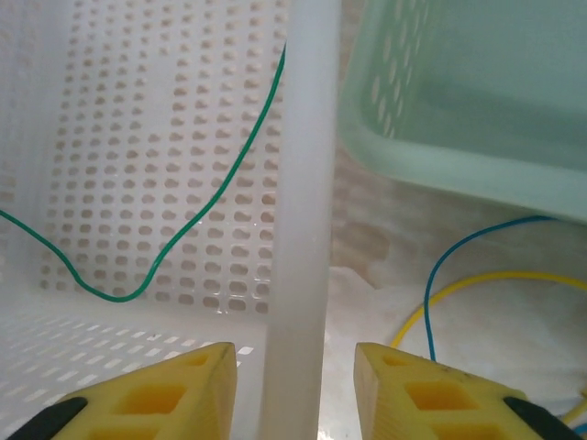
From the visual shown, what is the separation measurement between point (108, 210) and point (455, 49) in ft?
0.728

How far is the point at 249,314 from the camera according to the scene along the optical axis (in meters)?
0.195

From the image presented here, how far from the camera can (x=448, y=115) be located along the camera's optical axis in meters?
0.173

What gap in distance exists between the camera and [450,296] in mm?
166

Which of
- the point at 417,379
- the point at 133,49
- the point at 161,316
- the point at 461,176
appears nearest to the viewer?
the point at 417,379

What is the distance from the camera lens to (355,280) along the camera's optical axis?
0.180 meters

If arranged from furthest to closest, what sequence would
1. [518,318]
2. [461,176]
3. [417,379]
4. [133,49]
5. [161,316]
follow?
1. [133,49]
2. [161,316]
3. [518,318]
4. [461,176]
5. [417,379]

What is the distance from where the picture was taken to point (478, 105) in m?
0.169

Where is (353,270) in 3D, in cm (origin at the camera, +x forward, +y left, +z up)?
(18.1, -3.0, -2.4)

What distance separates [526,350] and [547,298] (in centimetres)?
2.4

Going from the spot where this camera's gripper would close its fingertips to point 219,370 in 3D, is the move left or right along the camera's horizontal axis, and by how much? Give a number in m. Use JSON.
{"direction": "left", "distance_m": 0.017}

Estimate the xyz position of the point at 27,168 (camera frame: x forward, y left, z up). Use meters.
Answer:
(0.262, 0.196, 0.041)

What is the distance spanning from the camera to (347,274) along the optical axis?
182mm

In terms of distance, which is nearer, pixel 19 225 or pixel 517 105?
pixel 517 105

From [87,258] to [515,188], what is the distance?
242mm

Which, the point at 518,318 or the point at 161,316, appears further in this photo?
the point at 161,316

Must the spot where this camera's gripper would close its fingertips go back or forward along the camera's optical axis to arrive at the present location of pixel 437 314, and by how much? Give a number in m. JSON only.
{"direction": "forward", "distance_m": 0.074}

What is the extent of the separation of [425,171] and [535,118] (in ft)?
0.340

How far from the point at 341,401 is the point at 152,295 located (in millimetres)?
123

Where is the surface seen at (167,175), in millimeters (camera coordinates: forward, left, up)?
(222, 78, 30)

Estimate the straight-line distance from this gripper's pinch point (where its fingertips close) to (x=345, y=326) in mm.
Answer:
91

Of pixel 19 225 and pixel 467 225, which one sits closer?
pixel 467 225

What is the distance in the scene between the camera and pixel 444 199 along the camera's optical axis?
0.563ft

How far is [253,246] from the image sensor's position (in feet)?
0.654

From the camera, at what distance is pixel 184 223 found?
0.214 m

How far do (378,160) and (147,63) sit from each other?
19.8 cm

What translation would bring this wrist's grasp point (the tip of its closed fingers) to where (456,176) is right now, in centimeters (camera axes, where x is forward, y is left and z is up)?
(0.1, -4.2, 4.8)
